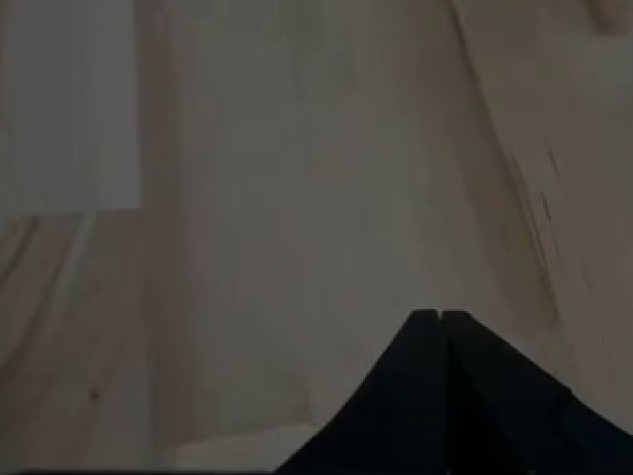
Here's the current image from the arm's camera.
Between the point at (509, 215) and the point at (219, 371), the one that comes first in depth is the point at (219, 371).
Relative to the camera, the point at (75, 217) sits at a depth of 0.221 metres.
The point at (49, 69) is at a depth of 0.248 metres.
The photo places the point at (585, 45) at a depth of 0.295 metres.
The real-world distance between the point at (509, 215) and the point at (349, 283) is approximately 0.071 metres.
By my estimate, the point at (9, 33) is 0.252 metres from the camera.
